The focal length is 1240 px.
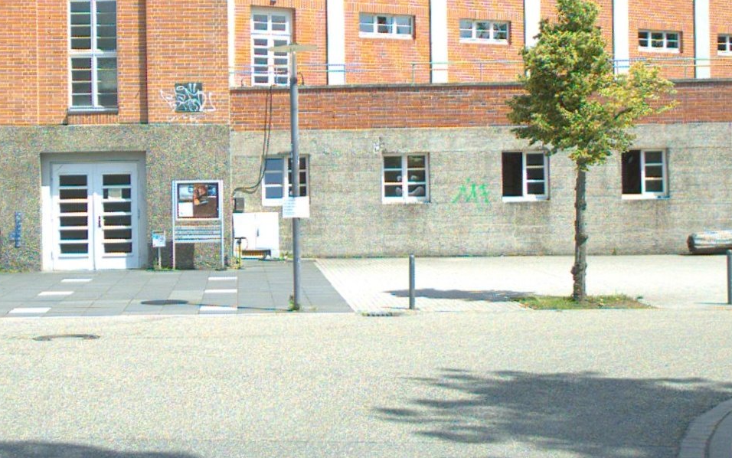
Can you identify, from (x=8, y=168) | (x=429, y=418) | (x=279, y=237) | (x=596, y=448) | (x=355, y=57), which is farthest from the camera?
(x=355, y=57)

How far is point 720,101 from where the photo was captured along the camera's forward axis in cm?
3119

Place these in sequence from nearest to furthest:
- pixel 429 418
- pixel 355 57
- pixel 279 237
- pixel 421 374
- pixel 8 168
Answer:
pixel 429 418, pixel 421 374, pixel 8 168, pixel 279 237, pixel 355 57

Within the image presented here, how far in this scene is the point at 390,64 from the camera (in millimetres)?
33761

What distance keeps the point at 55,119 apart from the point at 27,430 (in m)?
20.0

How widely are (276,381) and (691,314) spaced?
9069mm

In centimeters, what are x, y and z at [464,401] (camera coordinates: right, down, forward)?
(74, 125, 954)

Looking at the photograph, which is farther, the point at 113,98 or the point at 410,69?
the point at 410,69

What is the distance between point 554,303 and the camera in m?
19.6

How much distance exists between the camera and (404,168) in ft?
101

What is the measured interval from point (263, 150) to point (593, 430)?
22.4 meters

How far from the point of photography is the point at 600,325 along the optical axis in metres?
15.8

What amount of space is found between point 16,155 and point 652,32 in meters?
20.8

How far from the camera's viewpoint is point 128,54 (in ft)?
89.0

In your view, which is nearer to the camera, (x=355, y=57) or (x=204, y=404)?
(x=204, y=404)

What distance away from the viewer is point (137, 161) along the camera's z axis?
2743 cm

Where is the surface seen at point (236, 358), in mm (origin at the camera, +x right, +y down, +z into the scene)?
(-1260, 1195, 11977)

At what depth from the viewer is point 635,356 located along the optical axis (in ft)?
39.4

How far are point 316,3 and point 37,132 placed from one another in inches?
355

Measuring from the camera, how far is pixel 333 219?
100.0 feet

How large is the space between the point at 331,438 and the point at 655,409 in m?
2.70

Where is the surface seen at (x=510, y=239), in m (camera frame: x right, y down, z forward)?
(3.52, 0.23, 30.94)

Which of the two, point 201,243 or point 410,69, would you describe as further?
point 410,69
